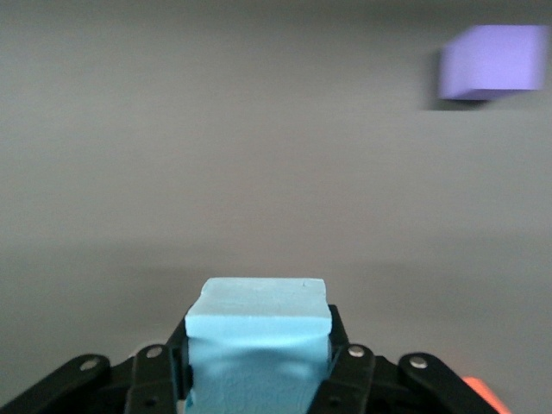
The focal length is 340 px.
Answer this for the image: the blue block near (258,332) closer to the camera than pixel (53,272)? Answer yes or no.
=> Yes.
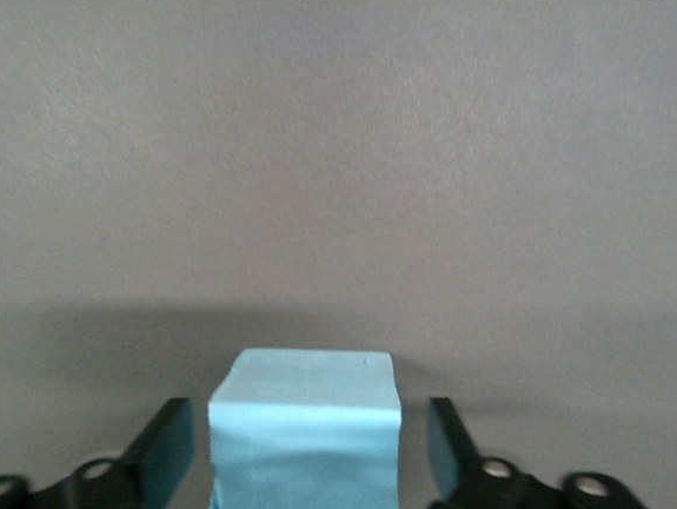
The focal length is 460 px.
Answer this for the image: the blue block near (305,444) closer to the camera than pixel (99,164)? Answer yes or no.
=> Yes.
